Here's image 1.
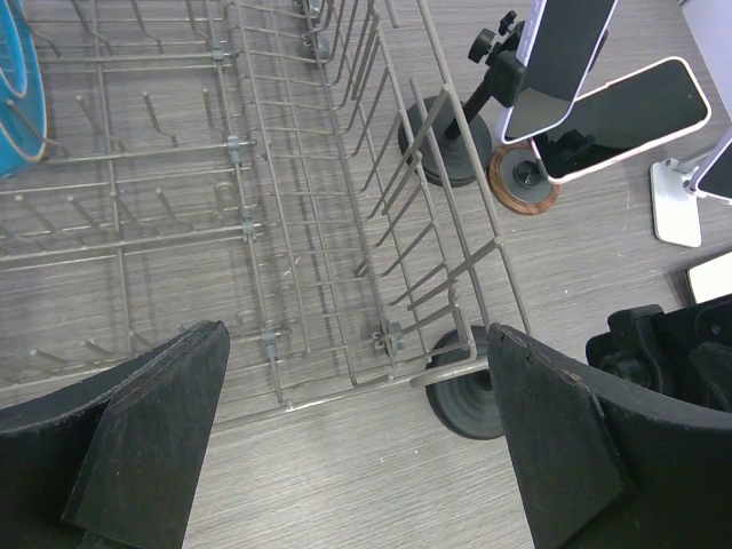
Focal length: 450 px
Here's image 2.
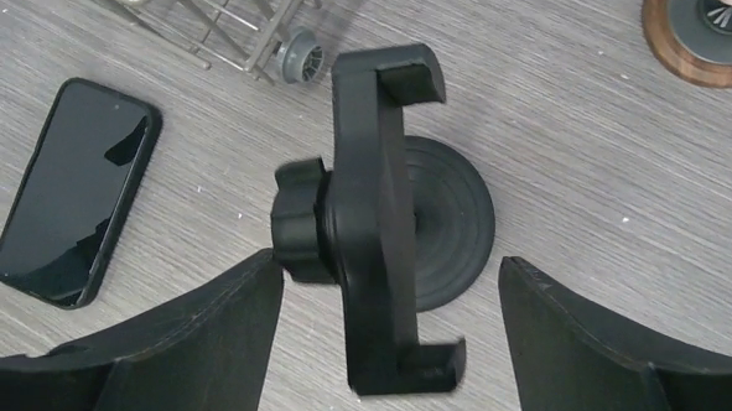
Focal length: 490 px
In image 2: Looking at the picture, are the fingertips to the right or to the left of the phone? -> right
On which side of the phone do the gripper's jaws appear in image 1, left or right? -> left
